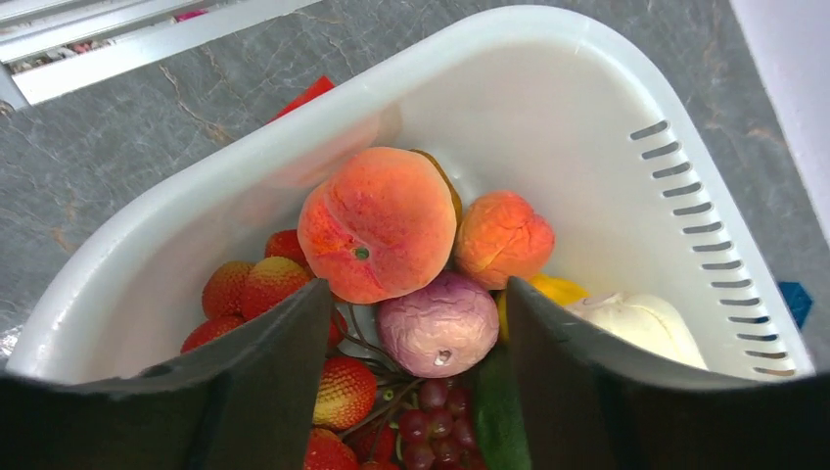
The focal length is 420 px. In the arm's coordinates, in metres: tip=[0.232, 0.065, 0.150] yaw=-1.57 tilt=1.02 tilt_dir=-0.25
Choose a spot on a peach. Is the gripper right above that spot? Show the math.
Peach: at (376, 227)
Where the gripper would land: (371, 285)
Gap right in the image: about -0.002 m
Gap up in the image: about 0.026 m
Image right, in the arm's axes = (cos(yaw), sin(yaw)) = (cos(-1.57), sin(-1.57)) = (0.001, -1.000)
Image up, in the arm's axes = (-sin(yaw), cos(yaw)) = (1.000, 0.001)
Move = gap right * image right + gap up * image up = -0.002 * (0.001, -1.000) + 0.026 * (1.000, 0.001) = (0.026, 0.002) m
Target = tip + move = (0.232, 0.065) + (0.026, 0.002) = (0.258, 0.067) m
Distance to move = sqrt(0.026^2 + 0.002^2) = 0.026 m
Lined up (within 0.02 m)? 0.026 >= 0.02, so no
